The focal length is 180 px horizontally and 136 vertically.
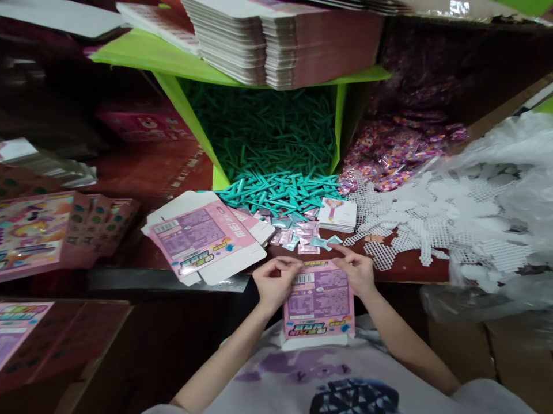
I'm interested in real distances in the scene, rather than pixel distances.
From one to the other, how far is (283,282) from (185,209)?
1.151 feet

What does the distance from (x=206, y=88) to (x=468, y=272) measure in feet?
3.068

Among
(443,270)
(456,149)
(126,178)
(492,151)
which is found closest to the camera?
(492,151)

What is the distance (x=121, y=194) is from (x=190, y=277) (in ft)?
1.325

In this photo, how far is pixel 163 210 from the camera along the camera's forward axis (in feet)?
1.741

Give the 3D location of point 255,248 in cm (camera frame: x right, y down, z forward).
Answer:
(-4.2, 12.5, 43.8)

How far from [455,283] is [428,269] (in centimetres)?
7.0

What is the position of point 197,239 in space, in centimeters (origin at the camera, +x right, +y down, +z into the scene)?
(-16.7, 9.7, 46.5)

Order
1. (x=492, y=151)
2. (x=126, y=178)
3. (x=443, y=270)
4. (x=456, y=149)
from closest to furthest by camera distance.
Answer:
(x=492, y=151) < (x=443, y=270) < (x=456, y=149) < (x=126, y=178)

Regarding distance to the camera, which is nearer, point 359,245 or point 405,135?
point 359,245

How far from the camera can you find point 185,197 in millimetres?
549

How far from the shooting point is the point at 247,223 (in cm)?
48.4

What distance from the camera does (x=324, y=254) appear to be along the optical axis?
0.443 meters

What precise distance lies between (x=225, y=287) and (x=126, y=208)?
79.4 centimetres

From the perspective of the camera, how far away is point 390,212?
1.475 feet

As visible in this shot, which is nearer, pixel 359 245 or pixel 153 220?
pixel 359 245

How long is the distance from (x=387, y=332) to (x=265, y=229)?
35.4 centimetres

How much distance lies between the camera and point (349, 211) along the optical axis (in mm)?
447

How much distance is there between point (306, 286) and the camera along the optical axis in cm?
32.7

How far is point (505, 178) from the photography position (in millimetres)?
388

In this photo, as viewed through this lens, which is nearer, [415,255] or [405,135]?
[415,255]

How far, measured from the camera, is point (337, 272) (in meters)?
0.320

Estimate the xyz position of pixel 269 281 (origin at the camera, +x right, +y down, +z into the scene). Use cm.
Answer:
(-0.8, 16.2, 31.3)
